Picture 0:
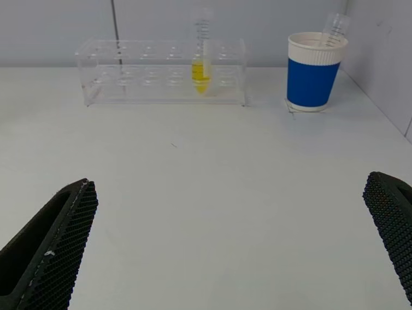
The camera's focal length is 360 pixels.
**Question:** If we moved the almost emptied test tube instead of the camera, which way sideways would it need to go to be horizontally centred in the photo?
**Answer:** left

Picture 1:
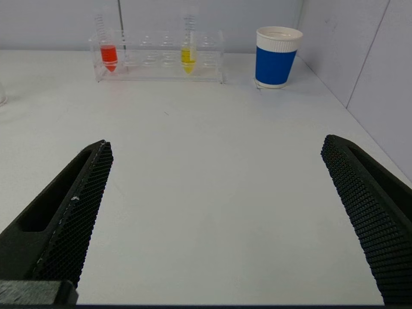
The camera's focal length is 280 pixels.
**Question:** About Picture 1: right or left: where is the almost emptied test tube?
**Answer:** left

